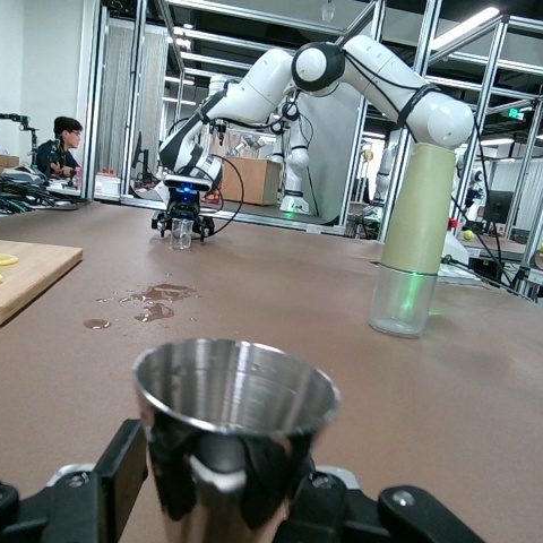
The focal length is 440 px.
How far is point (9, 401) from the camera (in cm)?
28.4
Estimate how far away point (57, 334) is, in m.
0.401
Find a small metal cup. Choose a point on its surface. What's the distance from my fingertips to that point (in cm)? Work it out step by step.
Where the fingertips would meet: pixel (213, 442), depth ≈ 16.4 cm
Small metal cup: pixel (234, 412), depth ≈ 13.6 cm
Ahead = object depth − fingertip depth = 13.6 − 16.4 = -2.8 cm
Right of the fingertips ≈ 0.9 cm
Down from the fingertips ≈ -2.0 cm
Straight-line distance = √(ahead² + right² + down²) = √((-2.8)² + 0.9² + (-2.0)²) = 3.6 cm
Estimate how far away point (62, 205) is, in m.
1.493
